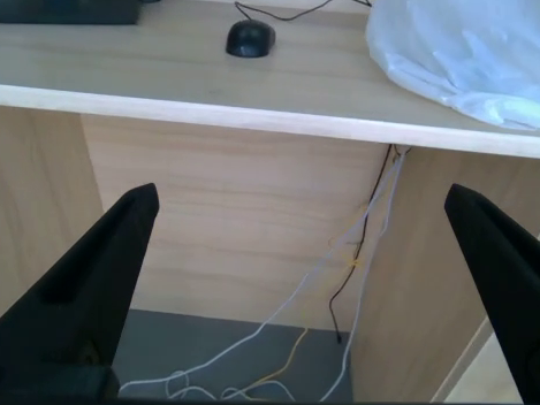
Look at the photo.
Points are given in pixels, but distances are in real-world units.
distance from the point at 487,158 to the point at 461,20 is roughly 9.0 inches
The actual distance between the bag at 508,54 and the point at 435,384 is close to 19.0 inches.
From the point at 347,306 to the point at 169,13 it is 33.7 inches.
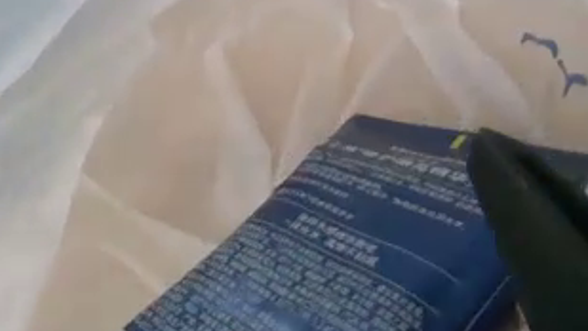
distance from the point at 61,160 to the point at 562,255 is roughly 10.1 inches
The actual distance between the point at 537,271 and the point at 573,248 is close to 0.4 inches.
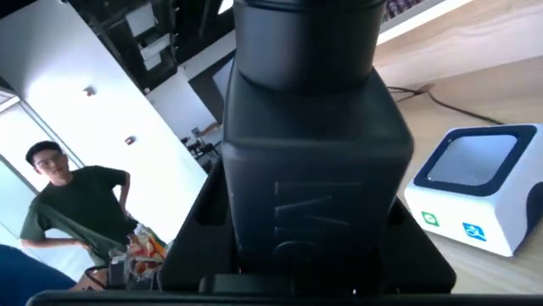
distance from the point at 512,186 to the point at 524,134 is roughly 2.1 inches
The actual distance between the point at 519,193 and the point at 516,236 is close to 1.5 inches.
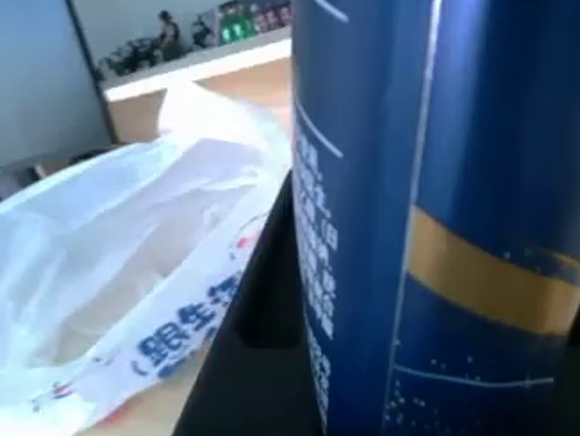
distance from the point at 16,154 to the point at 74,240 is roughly 18.7 inches
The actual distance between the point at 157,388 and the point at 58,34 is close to 22.5 inches.
